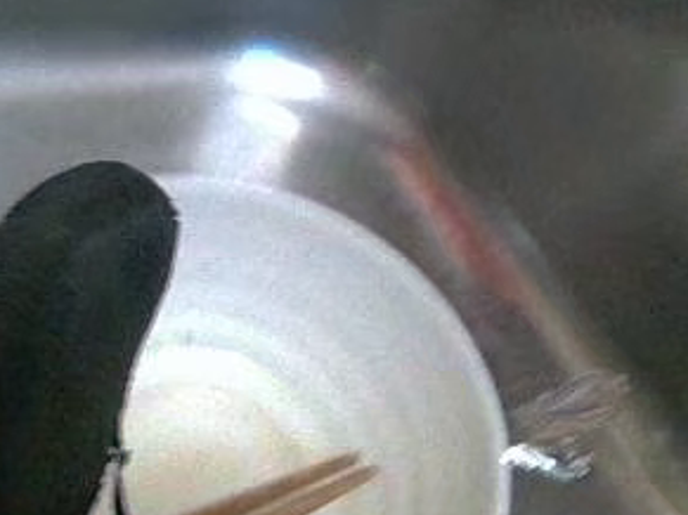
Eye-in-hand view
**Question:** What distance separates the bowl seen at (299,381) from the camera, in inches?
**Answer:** 12.1 in

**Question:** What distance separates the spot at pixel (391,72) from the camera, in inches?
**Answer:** 16.1 in

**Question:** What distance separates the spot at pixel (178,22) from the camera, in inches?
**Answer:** 14.9 in

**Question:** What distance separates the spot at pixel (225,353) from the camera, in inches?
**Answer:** 12.2 in

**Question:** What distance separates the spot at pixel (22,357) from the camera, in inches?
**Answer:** 2.8 in

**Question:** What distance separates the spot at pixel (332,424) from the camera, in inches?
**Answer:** 11.8 in

